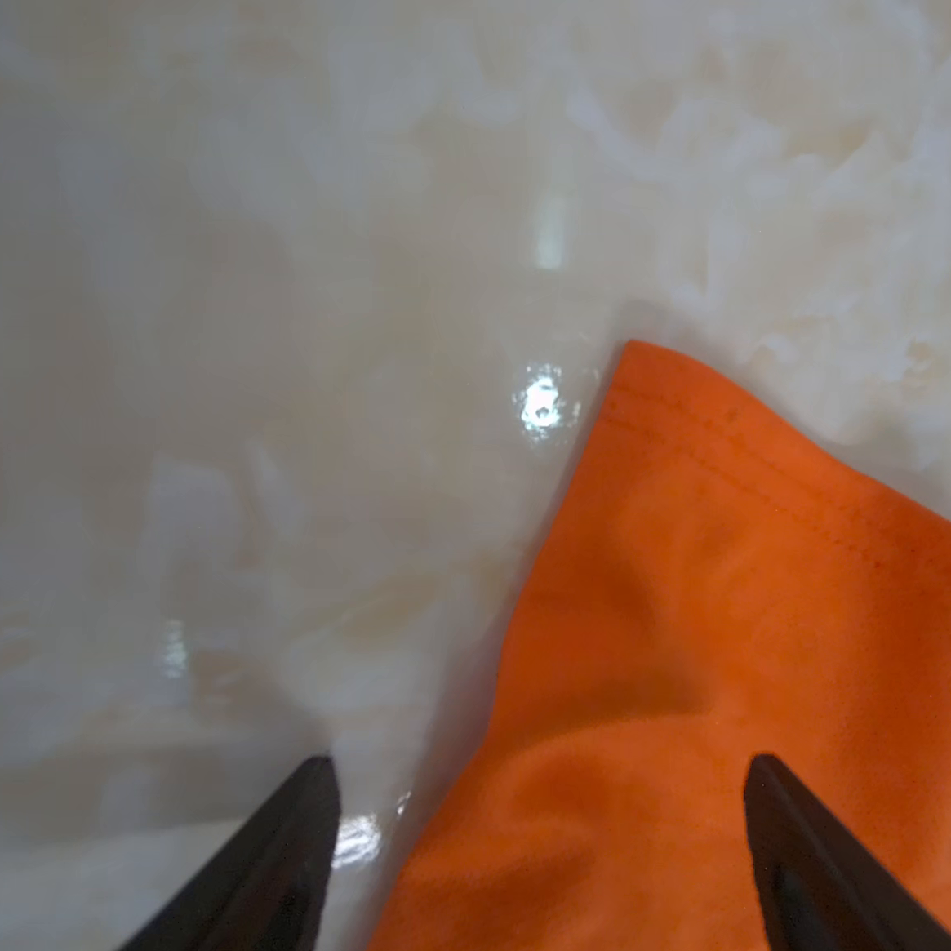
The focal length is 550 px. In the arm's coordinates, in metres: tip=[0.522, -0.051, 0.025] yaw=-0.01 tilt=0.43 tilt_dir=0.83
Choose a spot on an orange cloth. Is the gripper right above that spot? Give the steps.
Orange cloth: at (750, 606)
Spot straight below the gripper: (541, 778)
Offset right in the picture: about 0.047 m
Offset up in the picture: about 0.022 m
Picture right, in the arm's axes = (cos(yaw), sin(yaw)) = (cos(-0.01), sin(-0.01)) = (1.000, -0.010)
Picture up, in the arm's axes = (-sin(yaw), cos(yaw)) = (0.010, 1.000)
Move = offset right * picture right + offset up * picture up = 0.047 * (1.000, -0.010) + 0.022 * (0.010, 1.000) = (0.047, 0.022) m
Goal = tip + move = (0.522, -0.051) + (0.047, 0.022) = (0.569, -0.029) m
Length of the move = sqrt(0.047^2 + 0.022^2) = 0.052 m
Lined up (within 0.02 m)? 0.052 >= 0.02, so no
